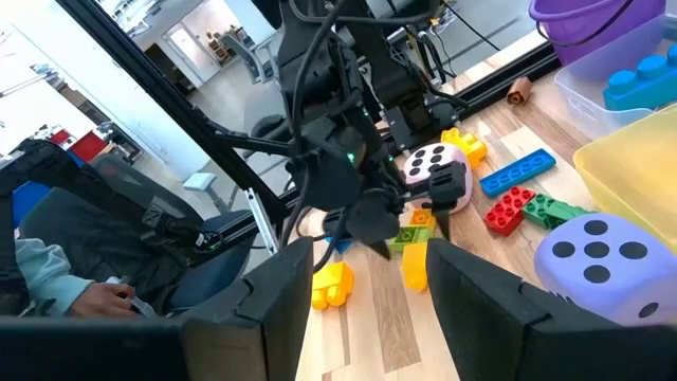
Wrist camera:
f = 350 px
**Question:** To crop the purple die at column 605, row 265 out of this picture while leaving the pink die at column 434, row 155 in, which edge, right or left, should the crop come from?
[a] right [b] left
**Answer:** [a] right

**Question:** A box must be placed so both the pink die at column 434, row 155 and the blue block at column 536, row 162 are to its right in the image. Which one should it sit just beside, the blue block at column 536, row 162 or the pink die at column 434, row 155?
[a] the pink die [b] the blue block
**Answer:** [a] the pink die

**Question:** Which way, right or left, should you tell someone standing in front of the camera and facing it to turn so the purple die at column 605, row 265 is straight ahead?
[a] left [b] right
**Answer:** [a] left

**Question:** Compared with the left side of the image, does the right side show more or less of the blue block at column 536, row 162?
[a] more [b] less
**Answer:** [a] more

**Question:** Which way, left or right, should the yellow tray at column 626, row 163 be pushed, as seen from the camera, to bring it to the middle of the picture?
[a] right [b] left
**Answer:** [b] left

